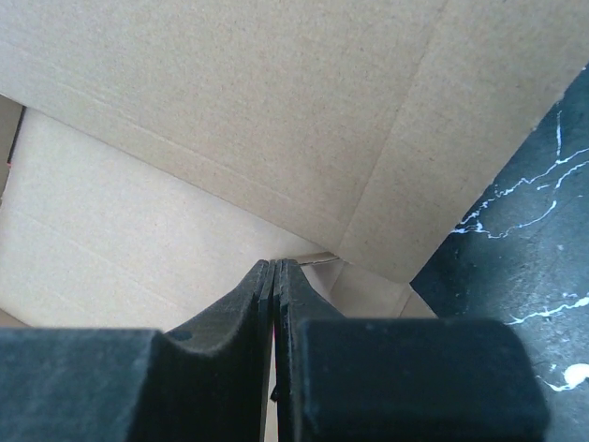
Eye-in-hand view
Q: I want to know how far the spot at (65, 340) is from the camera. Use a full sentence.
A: The spot at (65, 340) lies at roughly 33 mm from the camera.
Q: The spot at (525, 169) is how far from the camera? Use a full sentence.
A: The camera sees the spot at (525, 169) at a depth of 152 mm.
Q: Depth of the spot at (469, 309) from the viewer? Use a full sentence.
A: The estimated depth of the spot at (469, 309) from the camera is 157 mm.
